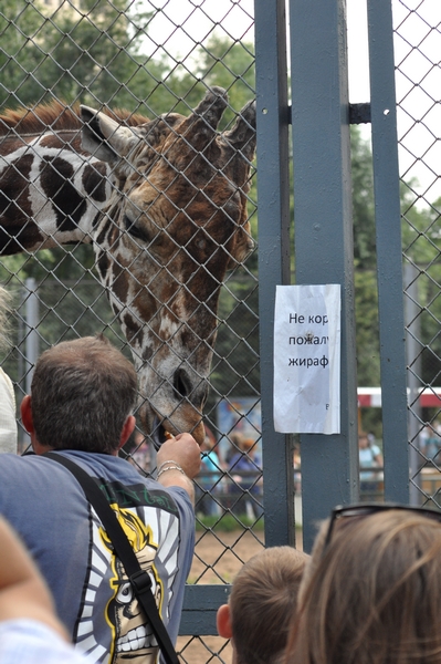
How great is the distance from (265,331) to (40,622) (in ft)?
10.9

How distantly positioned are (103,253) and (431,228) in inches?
147

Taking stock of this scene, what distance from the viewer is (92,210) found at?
850 centimetres

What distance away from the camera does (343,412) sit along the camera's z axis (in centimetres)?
442

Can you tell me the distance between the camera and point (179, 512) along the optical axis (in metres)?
3.97

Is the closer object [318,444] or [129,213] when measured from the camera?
[318,444]

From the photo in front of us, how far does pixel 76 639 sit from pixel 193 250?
388cm

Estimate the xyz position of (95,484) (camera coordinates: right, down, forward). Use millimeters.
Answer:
(-289, 351, 3596)

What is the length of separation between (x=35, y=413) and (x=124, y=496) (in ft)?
1.17

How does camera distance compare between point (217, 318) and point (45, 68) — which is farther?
point (45, 68)

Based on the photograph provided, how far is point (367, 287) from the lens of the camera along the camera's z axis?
37094 millimetres

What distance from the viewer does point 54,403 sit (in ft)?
12.5

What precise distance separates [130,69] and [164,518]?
20.9 metres

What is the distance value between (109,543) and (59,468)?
21cm

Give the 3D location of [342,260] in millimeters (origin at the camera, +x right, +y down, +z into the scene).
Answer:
(349, -205, 4473)

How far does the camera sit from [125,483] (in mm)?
3770

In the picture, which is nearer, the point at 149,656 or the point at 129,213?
the point at 149,656

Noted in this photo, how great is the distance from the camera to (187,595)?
4.88 meters

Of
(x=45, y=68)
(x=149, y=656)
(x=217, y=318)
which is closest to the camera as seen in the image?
(x=149, y=656)

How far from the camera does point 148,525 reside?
3697mm

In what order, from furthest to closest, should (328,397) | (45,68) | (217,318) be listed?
(45,68) > (217,318) > (328,397)

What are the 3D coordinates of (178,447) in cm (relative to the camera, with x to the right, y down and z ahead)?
(-12, 34, 457)

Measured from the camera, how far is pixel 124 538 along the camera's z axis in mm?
3541
